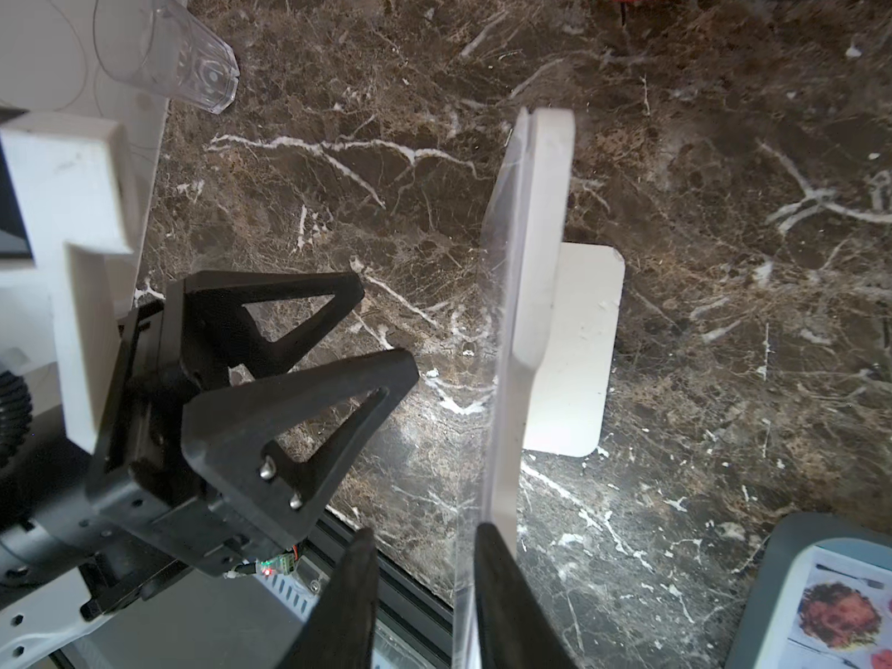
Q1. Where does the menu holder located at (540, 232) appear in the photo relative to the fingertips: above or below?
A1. Above.

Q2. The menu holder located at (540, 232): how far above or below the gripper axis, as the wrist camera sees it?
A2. Up 2.7 inches.

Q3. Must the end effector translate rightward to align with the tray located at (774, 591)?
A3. Yes.

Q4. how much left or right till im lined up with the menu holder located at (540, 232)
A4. Right 1.1 inches.

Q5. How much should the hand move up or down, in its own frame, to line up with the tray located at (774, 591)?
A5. Down 5.6 inches.

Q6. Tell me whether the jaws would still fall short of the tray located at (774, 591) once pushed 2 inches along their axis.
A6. Yes.

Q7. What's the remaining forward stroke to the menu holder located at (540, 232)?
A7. 1.1 inches.

